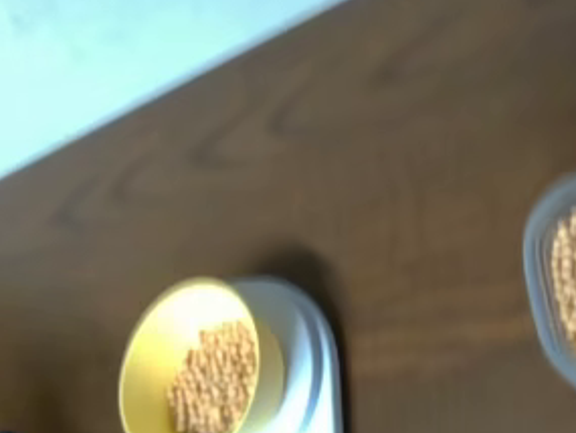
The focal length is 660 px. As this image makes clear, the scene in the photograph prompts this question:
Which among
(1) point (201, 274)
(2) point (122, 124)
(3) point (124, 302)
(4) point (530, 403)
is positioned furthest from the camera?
(2) point (122, 124)

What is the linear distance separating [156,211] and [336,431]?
31.2 centimetres

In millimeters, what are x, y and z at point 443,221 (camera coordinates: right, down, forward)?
(110, 4, 456)

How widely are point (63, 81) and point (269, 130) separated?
0.24 m

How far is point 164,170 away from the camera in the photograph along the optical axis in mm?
663

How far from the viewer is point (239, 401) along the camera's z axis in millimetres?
432

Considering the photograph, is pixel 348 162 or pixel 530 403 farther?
pixel 348 162

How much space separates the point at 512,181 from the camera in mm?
436

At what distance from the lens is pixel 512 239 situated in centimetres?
42.0

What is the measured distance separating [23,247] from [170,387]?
1.208 ft

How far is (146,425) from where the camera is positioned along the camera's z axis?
447 millimetres

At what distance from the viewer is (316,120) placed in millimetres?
569

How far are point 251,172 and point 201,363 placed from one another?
0.19 meters

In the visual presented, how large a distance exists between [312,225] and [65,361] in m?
0.29

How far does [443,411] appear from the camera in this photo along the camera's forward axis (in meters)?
0.40

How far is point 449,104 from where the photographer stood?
493 millimetres

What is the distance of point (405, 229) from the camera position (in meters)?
0.47

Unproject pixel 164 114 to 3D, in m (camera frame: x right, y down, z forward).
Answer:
(-0.127, -0.106, 0.703)

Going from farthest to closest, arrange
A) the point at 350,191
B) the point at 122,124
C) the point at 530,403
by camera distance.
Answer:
1. the point at 122,124
2. the point at 350,191
3. the point at 530,403

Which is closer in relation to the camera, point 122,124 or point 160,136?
point 160,136

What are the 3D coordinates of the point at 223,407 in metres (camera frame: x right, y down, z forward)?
(-0.043, 0.128, 0.439)

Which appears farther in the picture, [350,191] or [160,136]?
[160,136]

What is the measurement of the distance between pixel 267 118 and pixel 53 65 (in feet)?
0.76
